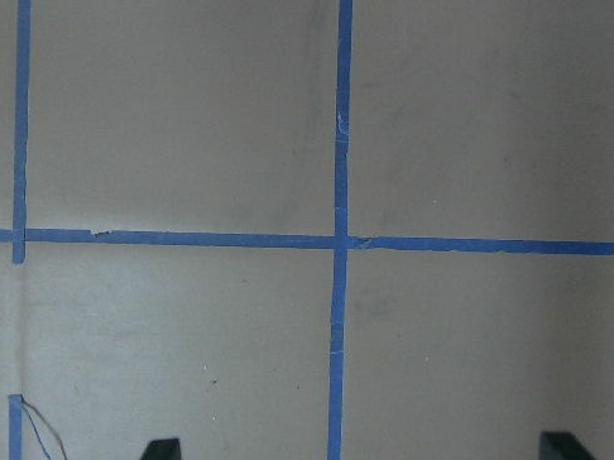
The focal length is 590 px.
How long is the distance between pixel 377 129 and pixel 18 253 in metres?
0.290

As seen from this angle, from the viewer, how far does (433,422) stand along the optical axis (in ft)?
1.485

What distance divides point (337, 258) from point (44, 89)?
0.257m

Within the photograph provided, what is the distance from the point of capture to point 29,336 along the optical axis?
454mm

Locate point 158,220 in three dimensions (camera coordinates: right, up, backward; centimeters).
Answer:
(-11.4, 0.7, -45.1)

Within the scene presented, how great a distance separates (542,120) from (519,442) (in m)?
0.249

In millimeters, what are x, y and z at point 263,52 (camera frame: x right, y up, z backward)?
(-33, 135, -448)

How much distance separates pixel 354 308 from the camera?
1.481ft

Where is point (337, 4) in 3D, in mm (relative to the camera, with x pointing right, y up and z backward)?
(23, 170, -446)

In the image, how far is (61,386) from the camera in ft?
1.492

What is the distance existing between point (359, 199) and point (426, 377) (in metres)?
0.147

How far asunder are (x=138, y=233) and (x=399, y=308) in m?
0.209

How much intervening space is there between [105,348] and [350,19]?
0.313 meters

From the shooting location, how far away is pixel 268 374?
1.487 feet

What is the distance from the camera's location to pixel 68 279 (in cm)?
45.3

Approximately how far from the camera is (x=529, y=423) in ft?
1.483

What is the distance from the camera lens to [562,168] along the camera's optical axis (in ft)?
1.468

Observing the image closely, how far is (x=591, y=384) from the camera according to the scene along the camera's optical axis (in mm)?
451
